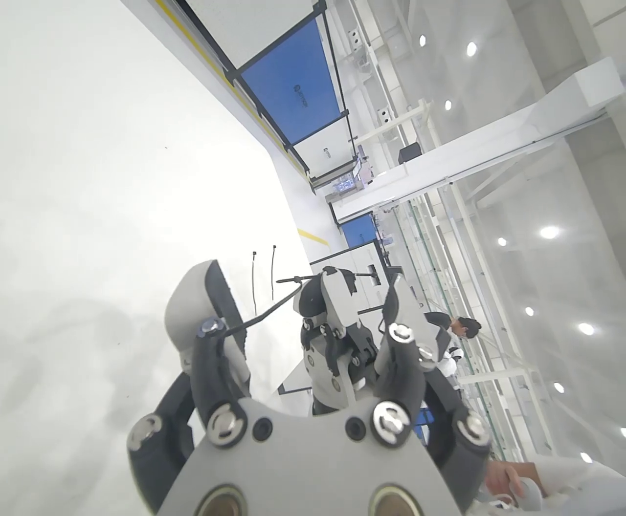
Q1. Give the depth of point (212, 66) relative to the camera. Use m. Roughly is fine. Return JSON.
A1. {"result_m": 1.5}

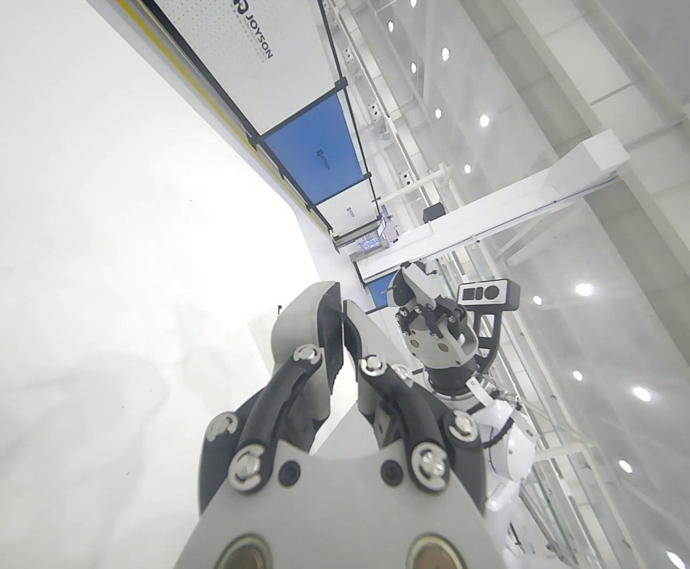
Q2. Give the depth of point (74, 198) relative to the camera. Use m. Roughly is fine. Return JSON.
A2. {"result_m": 0.2}

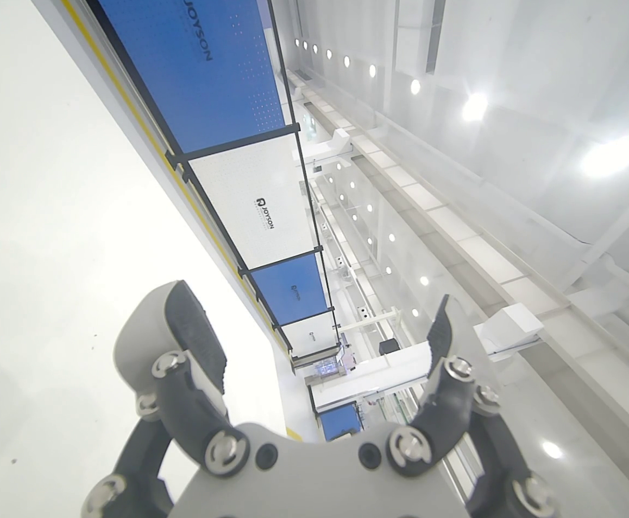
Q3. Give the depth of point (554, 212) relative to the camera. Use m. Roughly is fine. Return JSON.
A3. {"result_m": 2.5}

